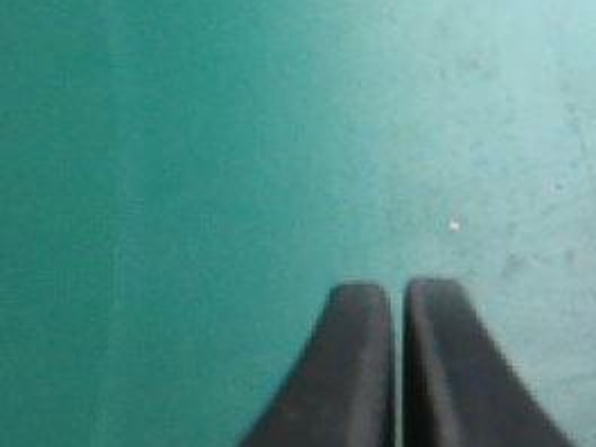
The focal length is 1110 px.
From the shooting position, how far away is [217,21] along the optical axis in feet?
1.417

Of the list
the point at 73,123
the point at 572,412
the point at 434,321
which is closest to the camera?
the point at 434,321

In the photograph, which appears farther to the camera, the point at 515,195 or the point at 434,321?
the point at 515,195

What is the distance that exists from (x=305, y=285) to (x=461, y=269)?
5.0 centimetres

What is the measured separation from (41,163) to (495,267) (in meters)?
0.163

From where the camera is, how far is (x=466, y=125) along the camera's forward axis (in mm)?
392

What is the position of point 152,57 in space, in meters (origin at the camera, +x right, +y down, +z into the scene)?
(-0.055, -0.063, 0.425)

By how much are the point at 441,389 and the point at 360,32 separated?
339mm

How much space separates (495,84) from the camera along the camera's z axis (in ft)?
1.316

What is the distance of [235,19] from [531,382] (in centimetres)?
18.3

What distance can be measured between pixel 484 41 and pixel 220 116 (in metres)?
0.103

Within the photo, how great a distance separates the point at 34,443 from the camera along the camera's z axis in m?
0.348

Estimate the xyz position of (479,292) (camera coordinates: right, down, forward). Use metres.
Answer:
(0.058, 0.022, 0.357)

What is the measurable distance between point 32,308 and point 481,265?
0.472 feet

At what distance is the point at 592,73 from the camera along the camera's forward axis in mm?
400

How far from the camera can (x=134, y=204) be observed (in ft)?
1.277

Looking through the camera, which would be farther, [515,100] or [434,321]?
[515,100]

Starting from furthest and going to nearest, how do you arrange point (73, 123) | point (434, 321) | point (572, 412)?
point (73, 123) → point (572, 412) → point (434, 321)

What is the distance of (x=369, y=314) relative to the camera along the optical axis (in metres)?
0.108

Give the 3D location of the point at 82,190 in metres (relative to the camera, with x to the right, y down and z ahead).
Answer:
(-0.074, -0.012, 0.395)

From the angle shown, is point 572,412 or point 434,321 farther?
point 572,412

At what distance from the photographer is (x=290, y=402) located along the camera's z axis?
0.093 metres

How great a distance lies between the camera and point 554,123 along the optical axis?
1.277ft
